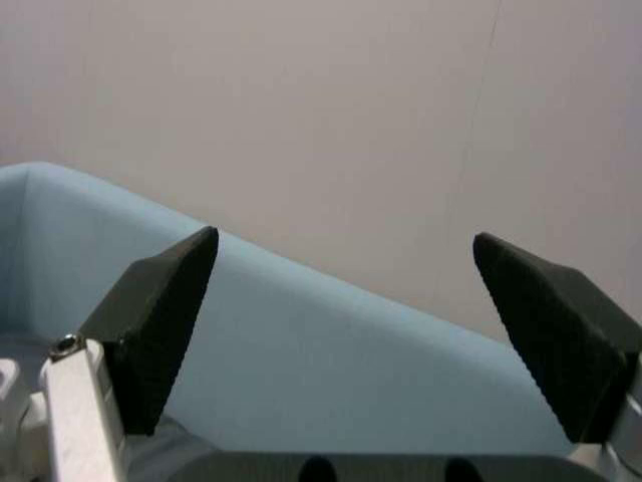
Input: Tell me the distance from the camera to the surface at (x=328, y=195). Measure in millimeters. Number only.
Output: 864
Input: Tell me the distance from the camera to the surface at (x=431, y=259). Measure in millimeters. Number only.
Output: 803
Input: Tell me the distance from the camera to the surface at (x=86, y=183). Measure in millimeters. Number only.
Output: 944
